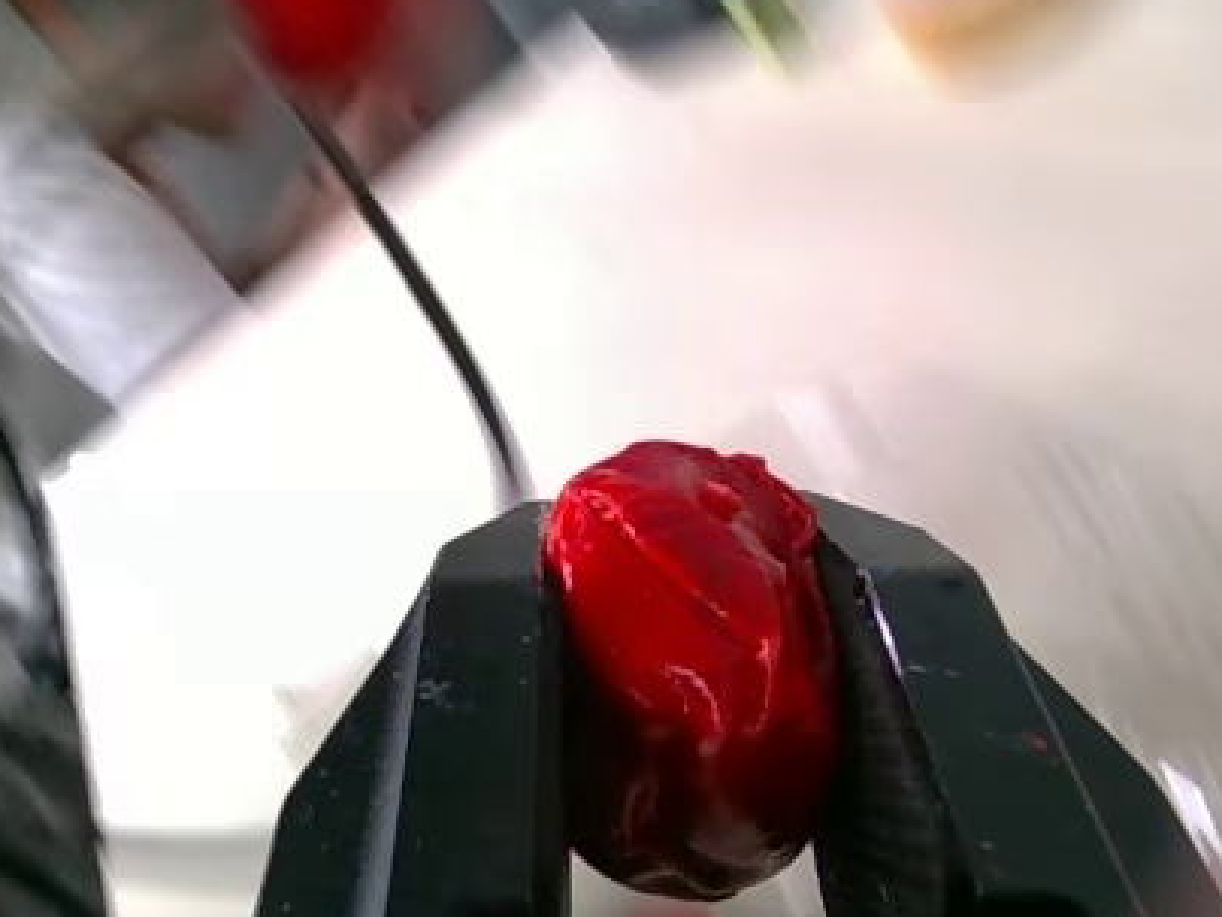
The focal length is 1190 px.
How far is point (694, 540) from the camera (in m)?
0.075
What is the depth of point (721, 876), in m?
0.075
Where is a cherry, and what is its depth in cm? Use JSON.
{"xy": [694, 661], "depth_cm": 7.0}
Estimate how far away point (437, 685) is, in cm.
6.5
